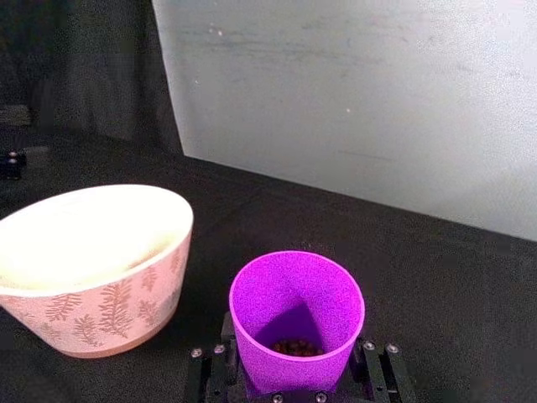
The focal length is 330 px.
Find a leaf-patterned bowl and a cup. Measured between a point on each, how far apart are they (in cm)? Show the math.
Leaf-patterned bowl: pixel (101, 303), depth ≈ 18.0 cm
Cup: pixel (289, 290), depth ≈ 15.9 cm
Gap in the image plane ≈ 10.3 cm
Depth gap = 18.0 - 15.9 = 2.1 cm
Straight-line distance = √(gap in the image plane² + depth gap²) = √(10.3² + 2.1²) = 10.5 cm
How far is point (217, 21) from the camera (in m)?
0.756
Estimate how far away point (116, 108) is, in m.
0.841
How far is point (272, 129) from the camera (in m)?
0.803
